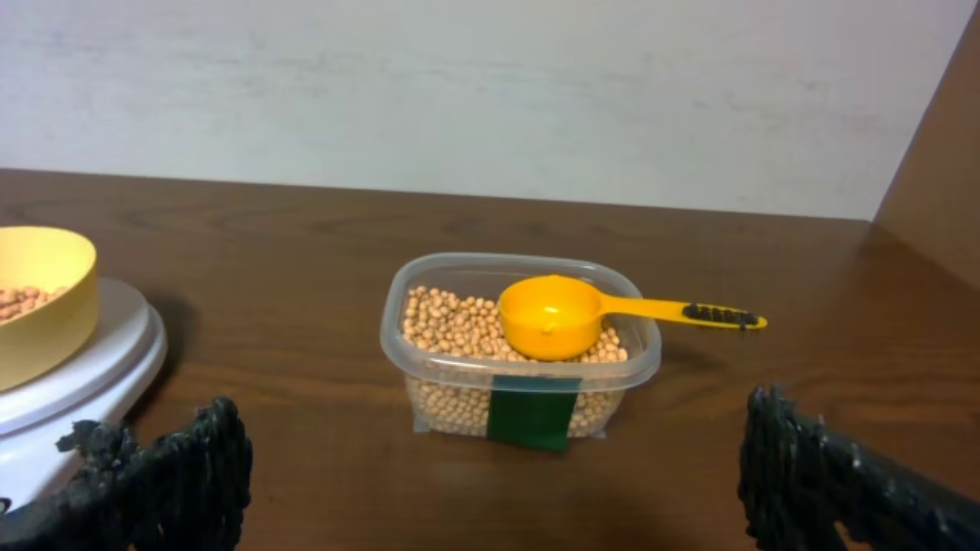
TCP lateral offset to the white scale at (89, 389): 8.7 inches left
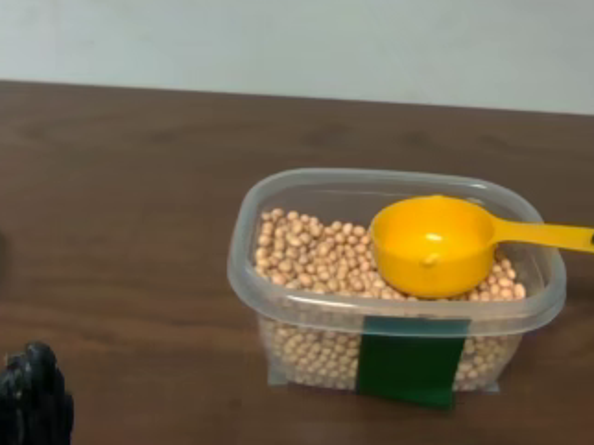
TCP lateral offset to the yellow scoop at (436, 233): 1.6 inches right
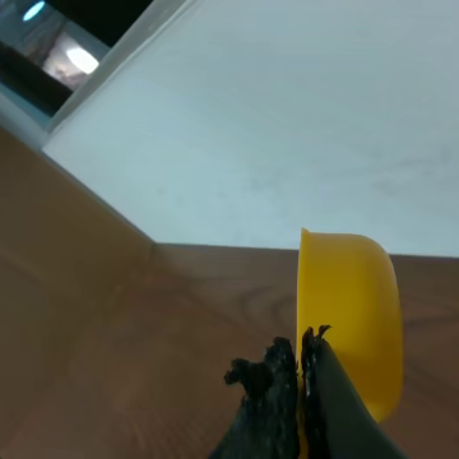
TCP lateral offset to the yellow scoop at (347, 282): 0.7 inches right
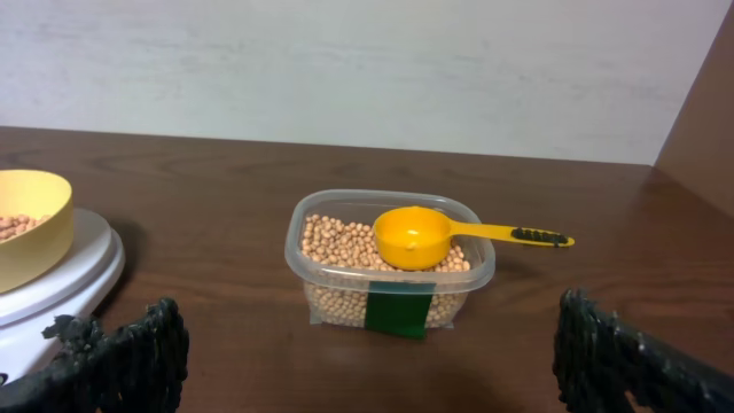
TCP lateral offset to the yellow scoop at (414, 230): 1.6 inches right
